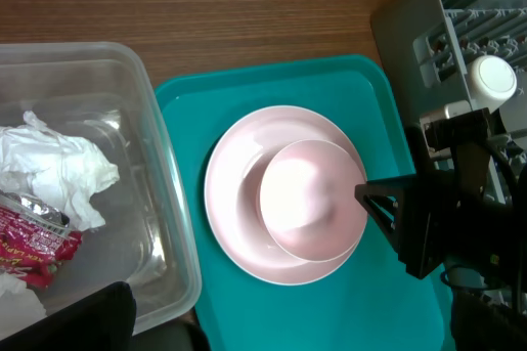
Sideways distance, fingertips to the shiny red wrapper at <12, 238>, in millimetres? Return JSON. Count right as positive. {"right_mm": -195}
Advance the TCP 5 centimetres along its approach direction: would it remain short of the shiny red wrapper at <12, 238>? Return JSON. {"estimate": true}
